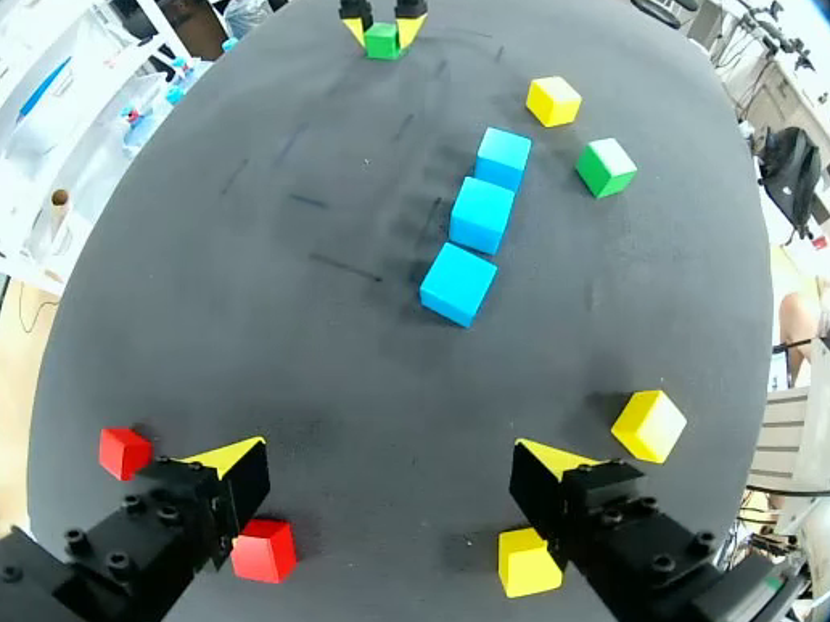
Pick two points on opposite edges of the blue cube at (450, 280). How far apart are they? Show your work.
Real span ≈ 3.0 cm
Edge pixels: (430, 270), (483, 297)
Apparent span = √((483 - 430)² + (297 - 270)²) = 59 px
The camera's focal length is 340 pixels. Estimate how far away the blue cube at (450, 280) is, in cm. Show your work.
Depth = focal length · real span / apparent span = 340 · 3.0 / 59 = 17.3 cm
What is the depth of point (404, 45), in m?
0.241
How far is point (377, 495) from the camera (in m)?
0.173
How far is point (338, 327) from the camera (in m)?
0.198
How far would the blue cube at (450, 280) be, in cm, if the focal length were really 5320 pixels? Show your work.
Depth = focal length · real span / apparent span = 5320 · 3.0 / 59 = 270.5 cm
